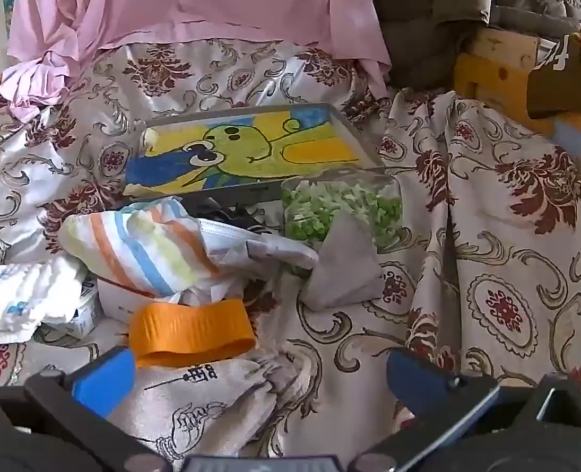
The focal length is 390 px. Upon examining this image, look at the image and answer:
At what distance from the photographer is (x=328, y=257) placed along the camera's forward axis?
14.36 inches

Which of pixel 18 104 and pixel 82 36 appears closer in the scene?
pixel 18 104

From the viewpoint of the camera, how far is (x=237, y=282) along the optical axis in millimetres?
359

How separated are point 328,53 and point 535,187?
64.8cm

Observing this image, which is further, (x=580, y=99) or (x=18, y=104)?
(x=18, y=104)

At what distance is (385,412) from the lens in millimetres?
260

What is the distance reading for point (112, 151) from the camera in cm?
63.3

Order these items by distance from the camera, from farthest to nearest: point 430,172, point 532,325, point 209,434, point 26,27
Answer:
point 26,27 → point 430,172 → point 532,325 → point 209,434

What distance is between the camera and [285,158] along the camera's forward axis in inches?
24.64

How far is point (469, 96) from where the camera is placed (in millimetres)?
763

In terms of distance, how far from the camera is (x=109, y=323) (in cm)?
33.3

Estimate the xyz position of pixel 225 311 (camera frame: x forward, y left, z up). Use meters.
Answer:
(0.314, 0.053, -0.061)

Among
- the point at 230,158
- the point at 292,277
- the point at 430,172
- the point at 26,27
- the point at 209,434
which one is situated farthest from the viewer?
the point at 26,27

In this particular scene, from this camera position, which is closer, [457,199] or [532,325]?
[532,325]

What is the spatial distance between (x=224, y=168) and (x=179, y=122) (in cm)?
16.9

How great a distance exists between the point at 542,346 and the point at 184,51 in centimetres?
86.7

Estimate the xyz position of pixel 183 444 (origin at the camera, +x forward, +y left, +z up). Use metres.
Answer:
(0.213, 0.064, -0.128)

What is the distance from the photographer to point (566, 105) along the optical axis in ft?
1.538

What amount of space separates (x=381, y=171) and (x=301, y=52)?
0.438m

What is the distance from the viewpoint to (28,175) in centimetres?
49.0

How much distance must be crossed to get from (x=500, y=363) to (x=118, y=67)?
90.2 cm

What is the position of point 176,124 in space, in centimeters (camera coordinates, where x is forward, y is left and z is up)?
(68.3, 20.6, 20.7)

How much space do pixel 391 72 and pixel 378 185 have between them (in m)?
0.556
